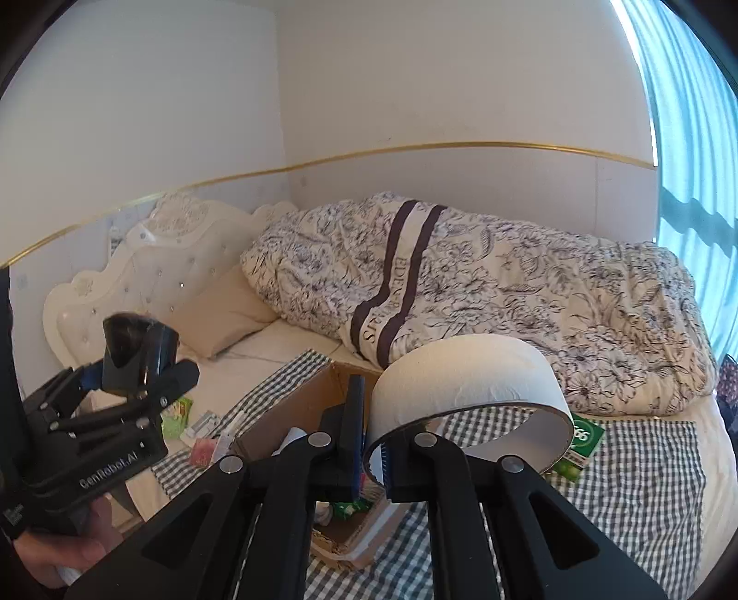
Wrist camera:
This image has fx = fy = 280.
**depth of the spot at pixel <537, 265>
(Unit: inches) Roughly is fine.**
~28 in

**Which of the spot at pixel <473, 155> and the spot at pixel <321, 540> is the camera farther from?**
the spot at pixel <473, 155>

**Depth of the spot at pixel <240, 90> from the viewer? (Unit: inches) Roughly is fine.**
~47 in

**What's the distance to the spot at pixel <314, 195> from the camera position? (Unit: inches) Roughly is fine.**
~64 in

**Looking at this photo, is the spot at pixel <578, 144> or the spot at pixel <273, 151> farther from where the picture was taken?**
the spot at pixel <273, 151>

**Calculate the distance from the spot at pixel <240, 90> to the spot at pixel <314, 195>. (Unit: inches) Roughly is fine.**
~34 in

